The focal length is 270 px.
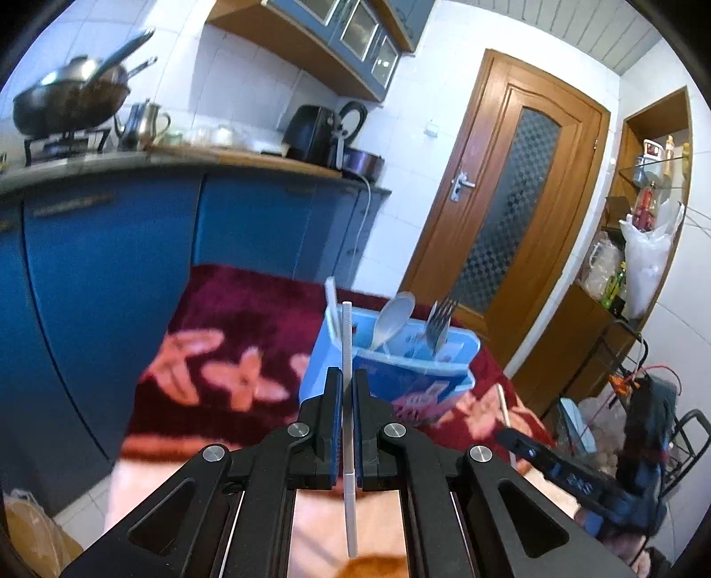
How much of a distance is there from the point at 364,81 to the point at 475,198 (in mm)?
862

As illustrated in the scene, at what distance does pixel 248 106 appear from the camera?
0.913 meters

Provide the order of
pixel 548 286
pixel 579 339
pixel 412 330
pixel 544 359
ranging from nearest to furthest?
pixel 412 330, pixel 579 339, pixel 544 359, pixel 548 286

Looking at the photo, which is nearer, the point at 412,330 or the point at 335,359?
the point at 335,359

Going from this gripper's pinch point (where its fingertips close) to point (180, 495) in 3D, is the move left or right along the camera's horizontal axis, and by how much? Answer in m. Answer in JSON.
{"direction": "left", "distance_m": 0.044}

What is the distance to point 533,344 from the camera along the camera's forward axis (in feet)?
4.409

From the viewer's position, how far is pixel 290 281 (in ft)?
1.733

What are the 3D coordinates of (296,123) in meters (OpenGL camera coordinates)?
(-0.235, 0.798, -1.006)

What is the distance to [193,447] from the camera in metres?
0.192

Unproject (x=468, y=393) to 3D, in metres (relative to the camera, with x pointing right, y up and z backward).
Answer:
(0.195, -0.145, -0.403)

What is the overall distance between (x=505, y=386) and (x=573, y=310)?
1034 millimetres

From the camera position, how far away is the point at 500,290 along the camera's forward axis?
1.426 m

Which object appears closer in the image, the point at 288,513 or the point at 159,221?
the point at 288,513

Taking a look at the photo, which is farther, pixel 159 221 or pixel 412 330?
pixel 159 221

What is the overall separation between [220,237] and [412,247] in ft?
3.973

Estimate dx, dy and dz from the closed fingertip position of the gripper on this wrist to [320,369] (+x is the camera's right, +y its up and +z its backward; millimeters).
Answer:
(-26, -24, -112)

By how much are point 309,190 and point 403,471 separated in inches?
34.94

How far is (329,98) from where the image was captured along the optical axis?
1306mm

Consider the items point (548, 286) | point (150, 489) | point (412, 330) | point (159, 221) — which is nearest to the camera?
point (150, 489)

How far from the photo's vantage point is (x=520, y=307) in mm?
1402

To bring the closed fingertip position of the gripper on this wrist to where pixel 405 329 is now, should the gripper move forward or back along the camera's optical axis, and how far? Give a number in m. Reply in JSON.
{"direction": "forward", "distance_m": 0.162}

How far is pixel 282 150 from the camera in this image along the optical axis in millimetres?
946

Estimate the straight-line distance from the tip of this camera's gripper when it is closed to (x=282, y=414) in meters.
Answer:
0.189

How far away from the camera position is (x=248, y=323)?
375 millimetres

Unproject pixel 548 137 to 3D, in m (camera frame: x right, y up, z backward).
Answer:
(1.109, 0.929, -1.013)

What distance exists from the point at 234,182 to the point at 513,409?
0.731m

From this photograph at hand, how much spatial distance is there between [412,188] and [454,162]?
0.295 metres
